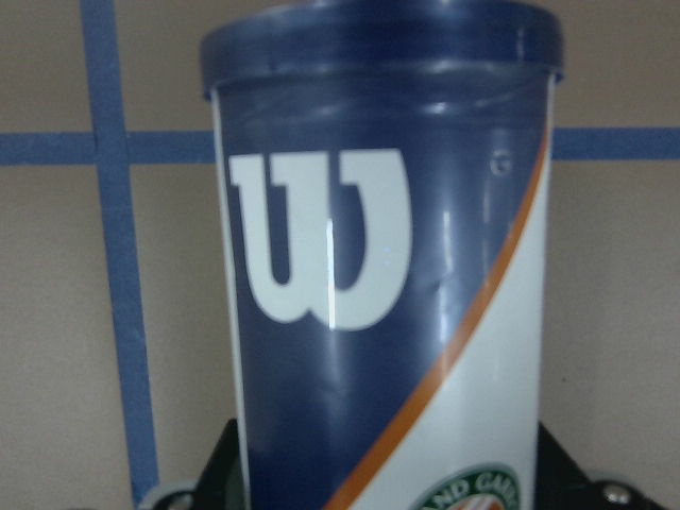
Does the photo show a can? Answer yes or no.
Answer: yes
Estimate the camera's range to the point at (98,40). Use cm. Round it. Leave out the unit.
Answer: 15
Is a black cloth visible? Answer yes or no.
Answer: no
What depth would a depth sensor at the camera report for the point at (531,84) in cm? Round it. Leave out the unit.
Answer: 8
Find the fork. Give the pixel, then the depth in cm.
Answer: not in frame
